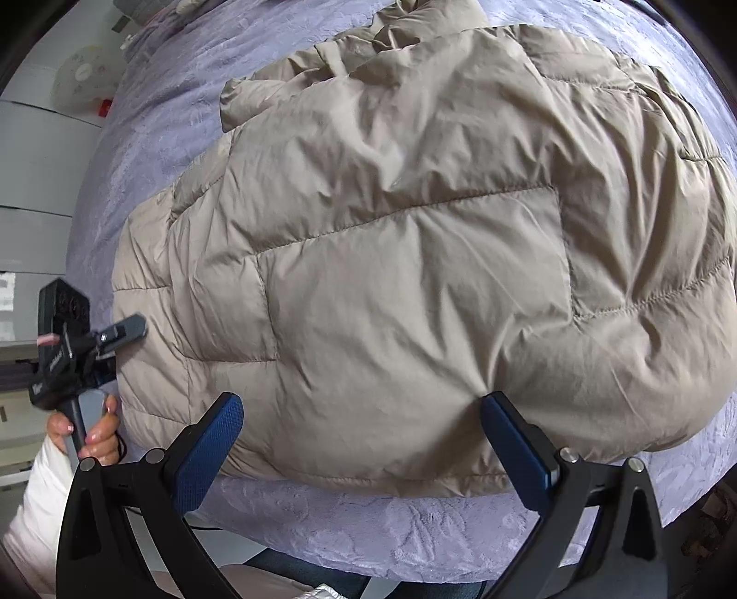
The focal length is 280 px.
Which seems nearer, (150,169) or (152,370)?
(152,370)

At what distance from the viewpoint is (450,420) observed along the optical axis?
100mm

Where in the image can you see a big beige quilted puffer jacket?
[414, 257]

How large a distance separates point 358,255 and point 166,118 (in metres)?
0.513

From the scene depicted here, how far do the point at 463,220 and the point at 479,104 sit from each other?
0.057 metres

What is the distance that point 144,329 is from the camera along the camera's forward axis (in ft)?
0.553

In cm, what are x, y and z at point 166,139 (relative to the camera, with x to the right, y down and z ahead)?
(-32.1, -28.4, 30.7)

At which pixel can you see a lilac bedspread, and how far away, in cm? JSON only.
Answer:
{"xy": [193, 110], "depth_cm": 28.7}

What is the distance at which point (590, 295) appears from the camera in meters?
0.082

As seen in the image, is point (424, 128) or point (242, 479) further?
point (242, 479)

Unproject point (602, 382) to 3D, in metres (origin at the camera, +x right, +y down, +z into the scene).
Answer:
(0.086, 0.024, 0.073)

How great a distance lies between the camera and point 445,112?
0.095 metres

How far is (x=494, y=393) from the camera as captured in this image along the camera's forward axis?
0.093 metres

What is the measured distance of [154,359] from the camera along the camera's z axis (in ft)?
0.563

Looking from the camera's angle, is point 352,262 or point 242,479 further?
point 242,479

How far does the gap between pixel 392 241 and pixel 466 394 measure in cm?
6.6

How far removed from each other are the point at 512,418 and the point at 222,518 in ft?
0.807

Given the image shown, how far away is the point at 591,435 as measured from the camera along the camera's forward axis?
0.244 feet

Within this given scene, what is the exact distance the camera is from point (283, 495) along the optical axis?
154 mm
